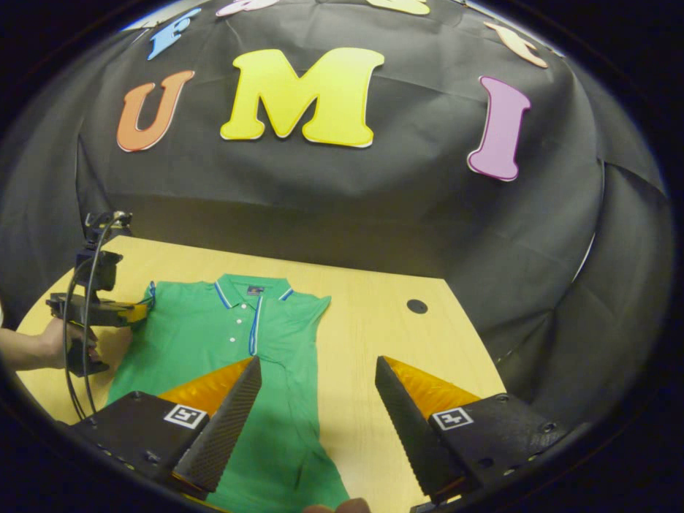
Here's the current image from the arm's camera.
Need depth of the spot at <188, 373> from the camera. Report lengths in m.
0.256
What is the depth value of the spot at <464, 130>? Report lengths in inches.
15.4
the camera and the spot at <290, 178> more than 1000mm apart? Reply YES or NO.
NO
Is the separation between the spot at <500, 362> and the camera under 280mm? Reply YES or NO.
NO
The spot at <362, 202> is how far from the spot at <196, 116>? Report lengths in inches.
19.2
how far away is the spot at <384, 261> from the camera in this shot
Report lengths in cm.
61.7
